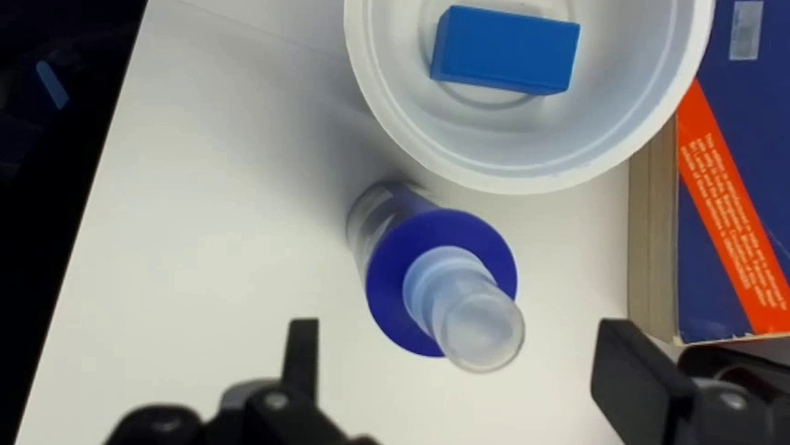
> If the camera fired its flash, would the blue block seen at (505, 50) catch less of that light than the translucent lid?
yes
> Suppose the picture is drawn on a screen starting at its top row. Which shows up first, the blue block seen at (505, 50) or the translucent lid?
the blue block
> Assuming identical actual sizes, which would cover fewer pixels: the translucent lid or the blue block seen at (505, 50)?
the blue block
